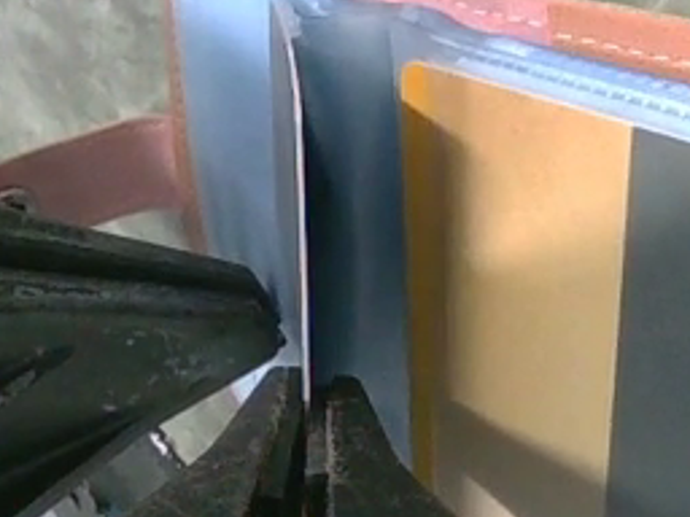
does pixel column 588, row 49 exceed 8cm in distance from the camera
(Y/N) Y
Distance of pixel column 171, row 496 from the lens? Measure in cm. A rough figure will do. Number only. 10
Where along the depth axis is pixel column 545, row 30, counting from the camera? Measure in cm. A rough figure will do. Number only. 12
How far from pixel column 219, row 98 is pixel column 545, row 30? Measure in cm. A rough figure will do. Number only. 8
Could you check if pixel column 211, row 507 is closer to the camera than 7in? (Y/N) Y
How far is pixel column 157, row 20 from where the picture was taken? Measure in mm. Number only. 210
